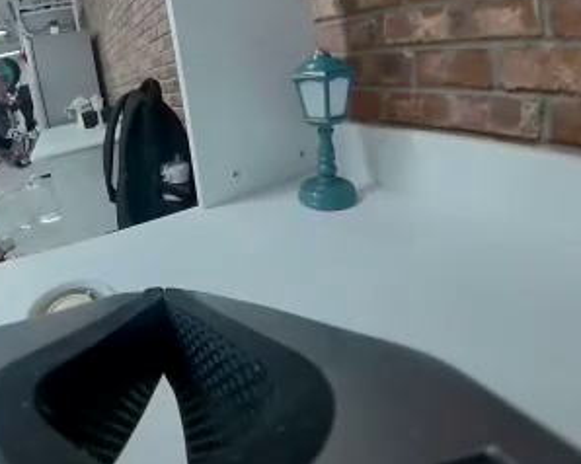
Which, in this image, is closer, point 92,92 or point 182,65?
point 182,65

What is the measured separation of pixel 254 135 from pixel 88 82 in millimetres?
2472

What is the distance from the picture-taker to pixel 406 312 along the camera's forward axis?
0.264m

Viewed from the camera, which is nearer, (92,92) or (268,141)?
(268,141)

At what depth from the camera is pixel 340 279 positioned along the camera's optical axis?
0.300m

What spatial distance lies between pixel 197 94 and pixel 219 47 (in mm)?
70

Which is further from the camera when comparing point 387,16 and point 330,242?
point 387,16

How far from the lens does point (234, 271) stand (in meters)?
0.305

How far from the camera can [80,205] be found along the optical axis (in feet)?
3.495

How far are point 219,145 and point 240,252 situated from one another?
0.152m

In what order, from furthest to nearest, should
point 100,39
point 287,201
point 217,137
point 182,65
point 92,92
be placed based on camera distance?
point 92,92 > point 100,39 > point 287,201 > point 217,137 > point 182,65

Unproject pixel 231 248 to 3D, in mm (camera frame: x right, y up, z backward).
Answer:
(-64, -20, -337)

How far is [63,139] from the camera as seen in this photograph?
3.725ft

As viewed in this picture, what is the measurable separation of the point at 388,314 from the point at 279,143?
0.294 m

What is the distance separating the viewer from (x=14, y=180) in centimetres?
256.3

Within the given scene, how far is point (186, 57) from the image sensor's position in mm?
302

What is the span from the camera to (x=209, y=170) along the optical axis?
390 millimetres

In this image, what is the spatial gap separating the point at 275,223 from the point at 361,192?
0.141 m

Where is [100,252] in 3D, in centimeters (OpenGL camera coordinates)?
(-22.2, -3.6, -31.4)

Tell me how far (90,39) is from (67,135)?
1306 mm

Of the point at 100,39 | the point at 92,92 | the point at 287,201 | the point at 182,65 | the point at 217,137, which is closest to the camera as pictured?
the point at 182,65

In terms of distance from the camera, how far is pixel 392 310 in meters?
0.266

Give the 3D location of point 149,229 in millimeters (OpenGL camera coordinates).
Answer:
(-181, -2, -366)
